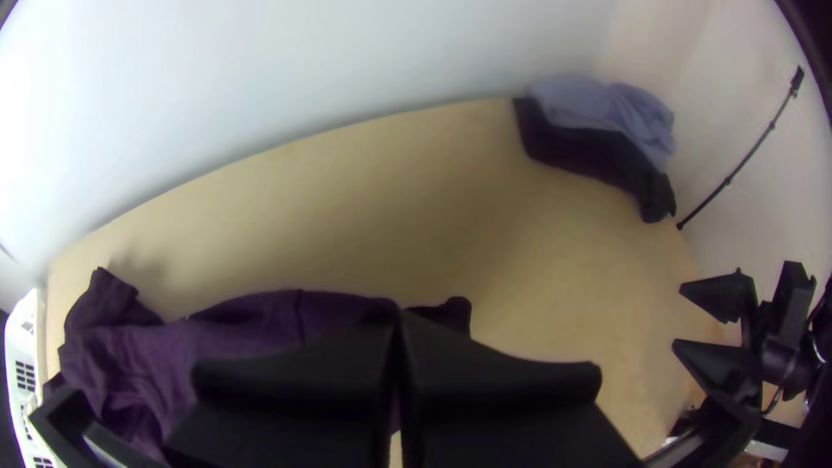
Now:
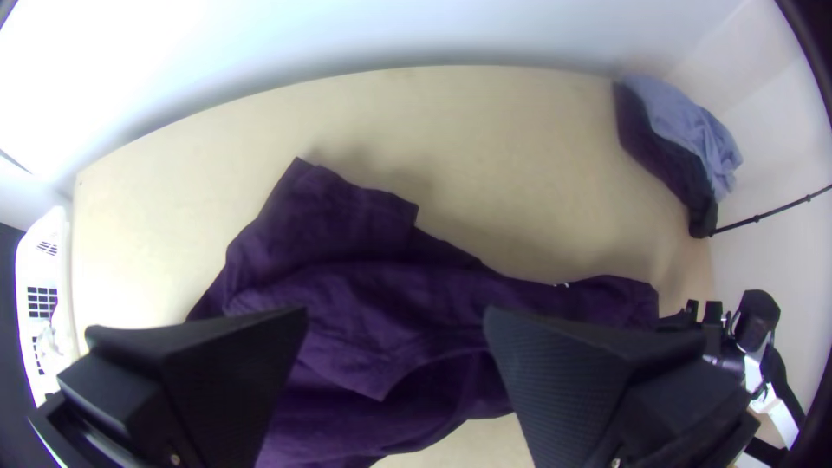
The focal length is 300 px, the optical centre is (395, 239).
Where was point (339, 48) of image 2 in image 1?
[247, 139]
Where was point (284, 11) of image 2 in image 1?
[193, 113]
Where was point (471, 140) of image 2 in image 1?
[350, 194]
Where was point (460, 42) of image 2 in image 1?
[354, 108]
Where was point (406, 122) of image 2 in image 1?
[289, 191]
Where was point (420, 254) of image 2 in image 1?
[282, 304]
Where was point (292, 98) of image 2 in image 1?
[201, 188]
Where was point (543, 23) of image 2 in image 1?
[430, 65]
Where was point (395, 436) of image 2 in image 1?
out of view
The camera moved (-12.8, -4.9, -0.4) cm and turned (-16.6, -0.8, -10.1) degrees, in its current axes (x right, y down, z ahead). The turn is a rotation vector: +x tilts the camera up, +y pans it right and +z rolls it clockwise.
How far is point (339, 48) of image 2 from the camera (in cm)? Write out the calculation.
In image 1: (247, 139)
Lens distortion: too large to triangulate
Estimated depth ≈ 41.3 cm
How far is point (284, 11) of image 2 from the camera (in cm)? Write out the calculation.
In image 1: (193, 113)
Lens distortion: too large to triangulate
Estimated depth ≈ 31.4 cm
